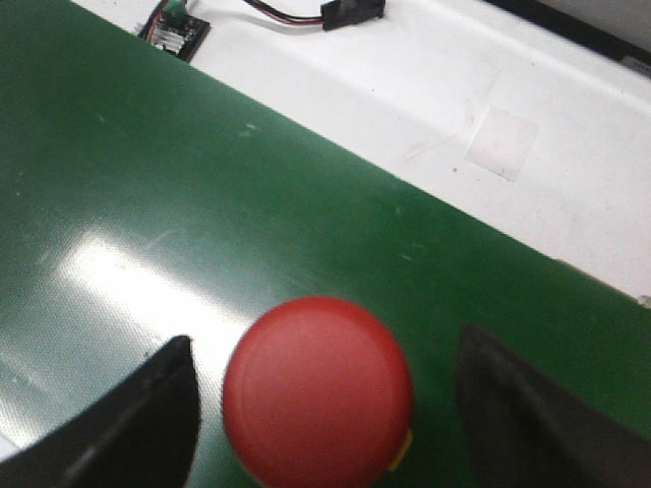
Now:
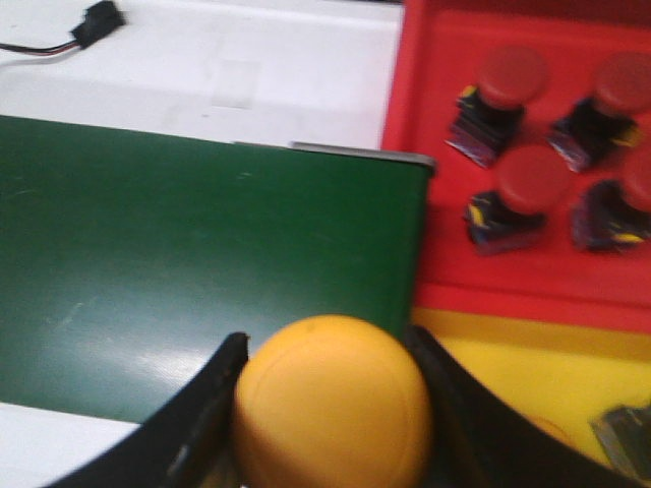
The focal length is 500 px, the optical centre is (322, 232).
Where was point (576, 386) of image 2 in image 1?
out of view
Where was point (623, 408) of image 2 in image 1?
out of view
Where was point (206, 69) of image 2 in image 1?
[470, 110]
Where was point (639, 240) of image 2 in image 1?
out of view
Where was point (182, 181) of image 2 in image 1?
[480, 290]
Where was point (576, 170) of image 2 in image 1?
out of view
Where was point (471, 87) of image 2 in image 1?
out of view
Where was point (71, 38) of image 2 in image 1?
[318, 13]
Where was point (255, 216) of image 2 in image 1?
[577, 387]
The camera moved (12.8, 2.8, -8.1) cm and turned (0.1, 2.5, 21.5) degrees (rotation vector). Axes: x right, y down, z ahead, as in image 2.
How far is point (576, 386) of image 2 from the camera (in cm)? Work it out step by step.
Same point in image 1: out of view, so can't triangulate
Estimated depth ≈ 28.8 cm
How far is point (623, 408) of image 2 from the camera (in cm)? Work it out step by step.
Same point in image 1: out of view, so can't triangulate
Estimated depth ≈ 26.9 cm
